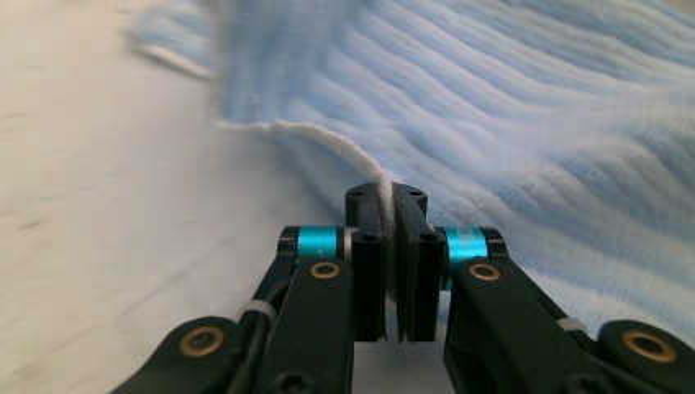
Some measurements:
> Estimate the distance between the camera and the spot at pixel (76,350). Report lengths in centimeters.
10.8 centimetres
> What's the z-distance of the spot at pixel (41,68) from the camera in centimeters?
18.2 centimetres
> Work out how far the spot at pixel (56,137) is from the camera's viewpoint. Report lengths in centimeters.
15.6 centimetres
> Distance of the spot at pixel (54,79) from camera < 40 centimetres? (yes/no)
yes
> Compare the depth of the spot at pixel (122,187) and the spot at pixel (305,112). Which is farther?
the spot at pixel (305,112)
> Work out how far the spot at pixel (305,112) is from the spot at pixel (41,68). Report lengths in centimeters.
14.1 centimetres
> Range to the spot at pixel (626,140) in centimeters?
15.3 centimetres
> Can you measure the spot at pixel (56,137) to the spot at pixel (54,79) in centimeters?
4.2 centimetres
